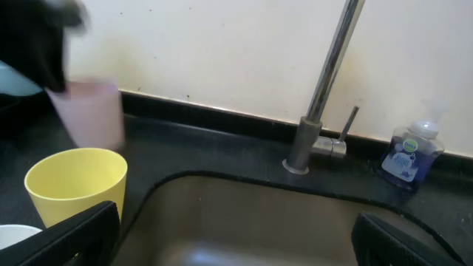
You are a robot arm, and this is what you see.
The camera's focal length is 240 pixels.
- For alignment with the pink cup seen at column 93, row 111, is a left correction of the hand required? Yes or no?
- yes
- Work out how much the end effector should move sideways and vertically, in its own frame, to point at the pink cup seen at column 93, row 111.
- left: 19.5 cm; down: 5.2 cm
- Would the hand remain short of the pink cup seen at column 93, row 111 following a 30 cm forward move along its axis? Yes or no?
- no
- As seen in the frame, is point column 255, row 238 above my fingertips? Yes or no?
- no
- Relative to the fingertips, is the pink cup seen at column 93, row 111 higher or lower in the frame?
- higher
